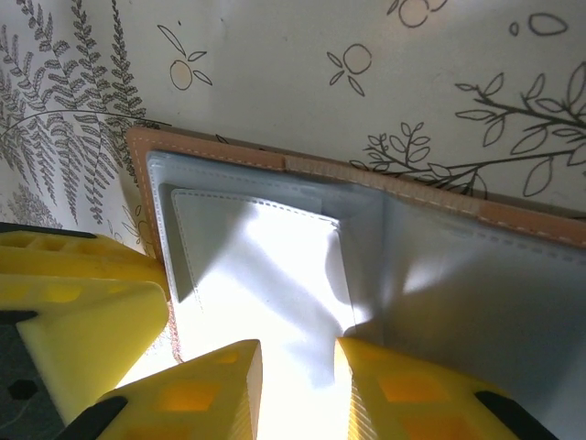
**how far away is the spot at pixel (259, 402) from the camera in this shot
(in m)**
About 0.087 m

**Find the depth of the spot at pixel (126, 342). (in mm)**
About 105 mm

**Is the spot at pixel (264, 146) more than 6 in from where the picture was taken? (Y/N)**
N

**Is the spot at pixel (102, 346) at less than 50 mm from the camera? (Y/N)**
N

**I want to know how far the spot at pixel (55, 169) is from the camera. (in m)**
About 0.164 m

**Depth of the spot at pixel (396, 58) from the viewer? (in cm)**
About 6.6 cm

